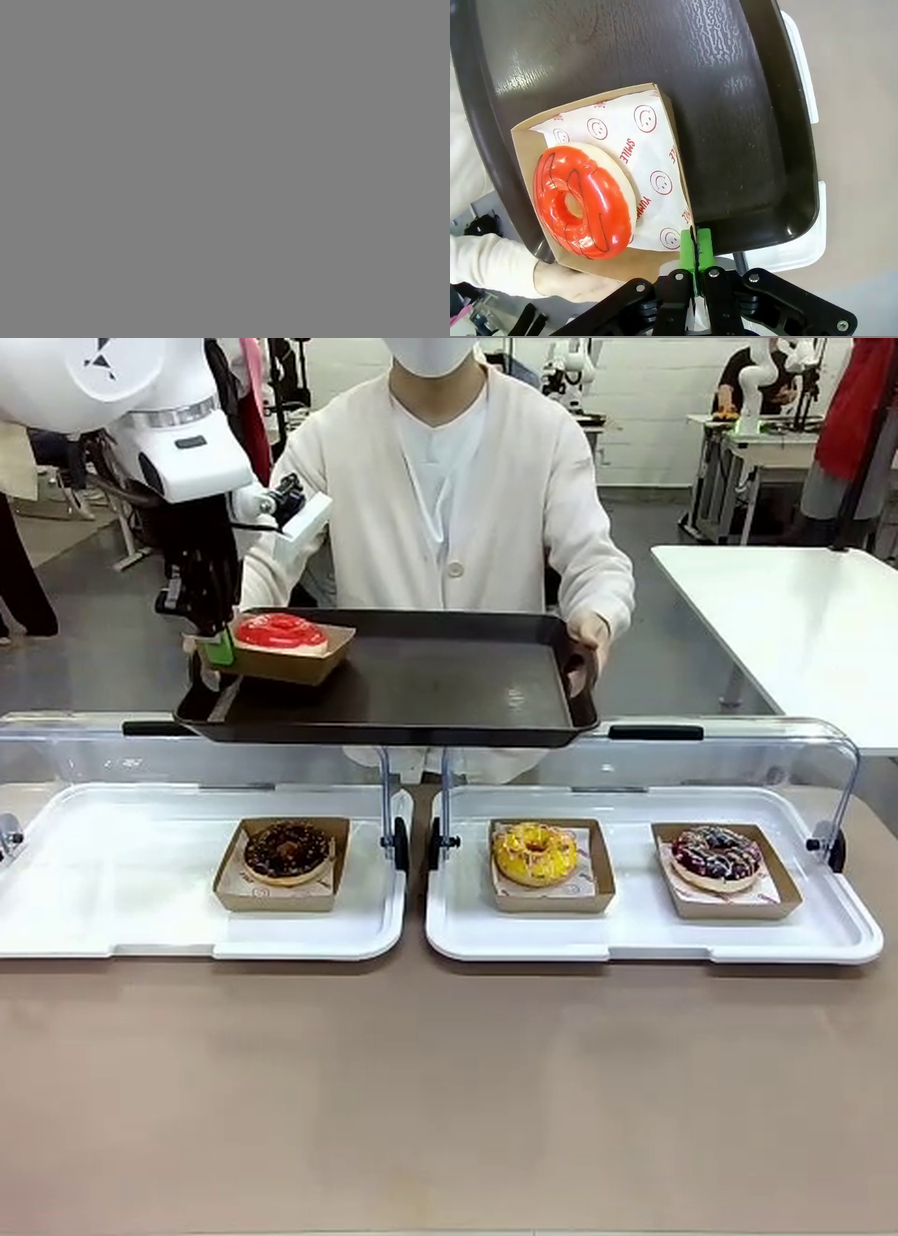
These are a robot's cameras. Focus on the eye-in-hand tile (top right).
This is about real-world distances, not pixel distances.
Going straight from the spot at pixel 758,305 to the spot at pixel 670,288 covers 3.7 centimetres.
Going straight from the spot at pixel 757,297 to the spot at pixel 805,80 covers 32.1 centimetres.
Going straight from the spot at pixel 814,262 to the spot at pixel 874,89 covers 33.7 centimetres.
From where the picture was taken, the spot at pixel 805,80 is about 30.8 centimetres away.
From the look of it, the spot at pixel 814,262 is 42.3 centimetres from the camera.
